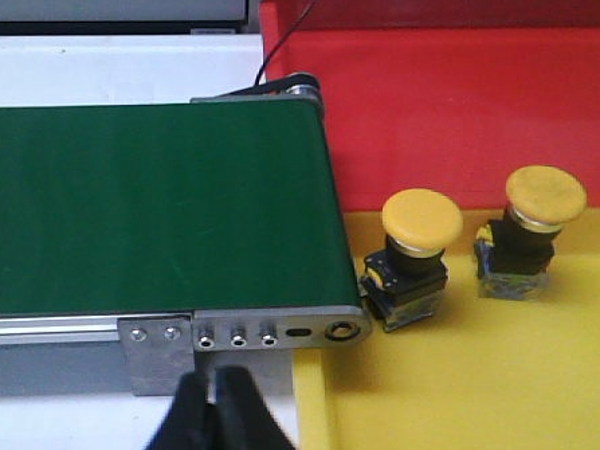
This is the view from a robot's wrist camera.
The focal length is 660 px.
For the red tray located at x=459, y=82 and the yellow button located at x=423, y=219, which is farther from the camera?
red tray

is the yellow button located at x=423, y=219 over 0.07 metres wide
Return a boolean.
False

